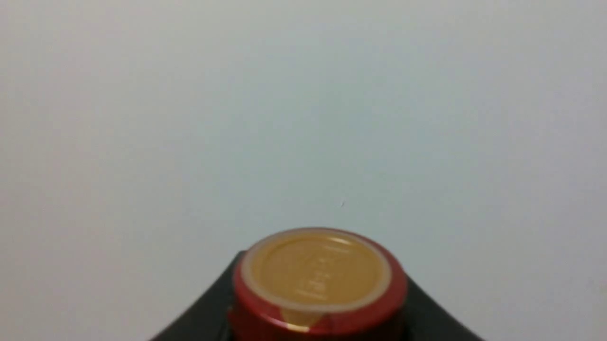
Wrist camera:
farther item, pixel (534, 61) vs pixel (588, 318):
pixel (588, 318)
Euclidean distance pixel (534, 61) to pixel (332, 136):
185 mm
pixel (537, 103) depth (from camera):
379 mm
